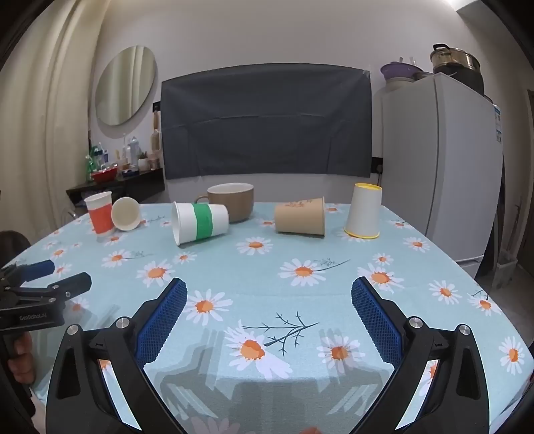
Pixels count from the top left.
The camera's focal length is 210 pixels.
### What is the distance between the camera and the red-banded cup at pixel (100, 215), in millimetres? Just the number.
338

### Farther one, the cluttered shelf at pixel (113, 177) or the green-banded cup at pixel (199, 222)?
cluttered shelf

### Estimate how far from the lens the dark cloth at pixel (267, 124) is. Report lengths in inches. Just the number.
37.3

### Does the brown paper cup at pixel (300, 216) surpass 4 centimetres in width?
yes

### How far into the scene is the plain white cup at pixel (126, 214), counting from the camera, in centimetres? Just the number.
38.9

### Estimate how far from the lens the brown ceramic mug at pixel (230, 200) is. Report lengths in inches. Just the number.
15.3

